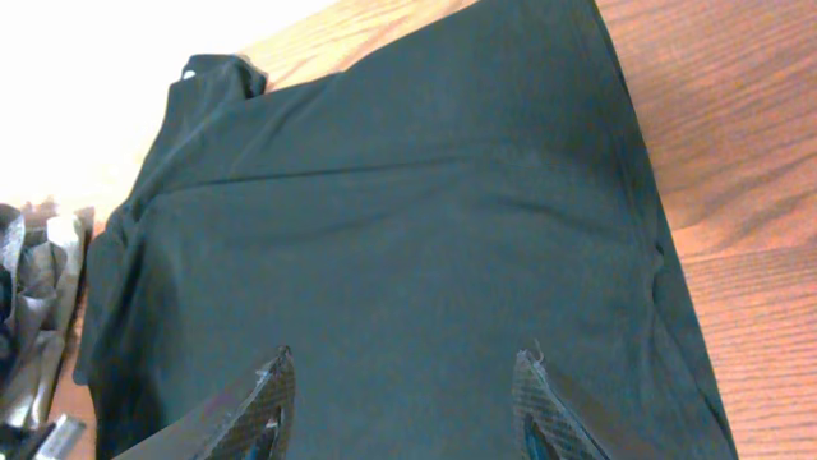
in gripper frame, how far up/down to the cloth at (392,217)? down: 7.2cm
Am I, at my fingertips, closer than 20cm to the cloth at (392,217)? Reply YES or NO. NO
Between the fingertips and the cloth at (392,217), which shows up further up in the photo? the cloth at (392,217)
